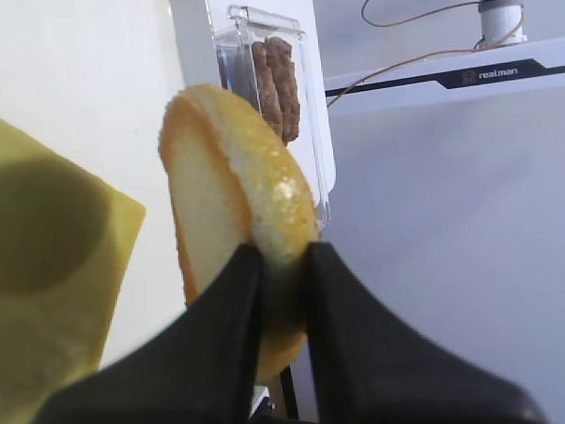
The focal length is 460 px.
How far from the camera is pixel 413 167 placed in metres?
1.479

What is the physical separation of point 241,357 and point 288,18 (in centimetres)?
36.8

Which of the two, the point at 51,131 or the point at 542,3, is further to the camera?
the point at 542,3

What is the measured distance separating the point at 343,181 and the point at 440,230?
1.153 ft

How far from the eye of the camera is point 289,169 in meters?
0.111

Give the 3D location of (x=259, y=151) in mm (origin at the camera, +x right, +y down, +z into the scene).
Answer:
(-6, -15, 110)

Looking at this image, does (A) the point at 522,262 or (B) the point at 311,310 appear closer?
(B) the point at 311,310

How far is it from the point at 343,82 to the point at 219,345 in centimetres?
109.7

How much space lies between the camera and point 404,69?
1.051m

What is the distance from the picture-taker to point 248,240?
0.111 m

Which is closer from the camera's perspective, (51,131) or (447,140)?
(51,131)

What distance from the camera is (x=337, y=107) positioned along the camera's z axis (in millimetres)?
1149

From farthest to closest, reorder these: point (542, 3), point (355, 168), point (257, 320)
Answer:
point (355, 168) → point (542, 3) → point (257, 320)

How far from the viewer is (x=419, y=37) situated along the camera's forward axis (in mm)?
1283

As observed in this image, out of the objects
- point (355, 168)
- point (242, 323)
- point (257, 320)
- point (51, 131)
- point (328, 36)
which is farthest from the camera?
point (355, 168)

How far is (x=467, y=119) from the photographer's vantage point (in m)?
1.395

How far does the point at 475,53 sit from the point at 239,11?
32.43 inches

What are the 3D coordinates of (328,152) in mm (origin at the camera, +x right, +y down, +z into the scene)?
(65, -84, 640)

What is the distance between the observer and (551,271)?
143.8cm

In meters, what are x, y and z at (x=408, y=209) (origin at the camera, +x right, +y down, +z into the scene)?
(0.417, -0.008, 1.525)

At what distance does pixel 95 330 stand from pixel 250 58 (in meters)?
0.202

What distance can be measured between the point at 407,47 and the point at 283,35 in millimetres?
1038

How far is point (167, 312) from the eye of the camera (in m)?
0.292
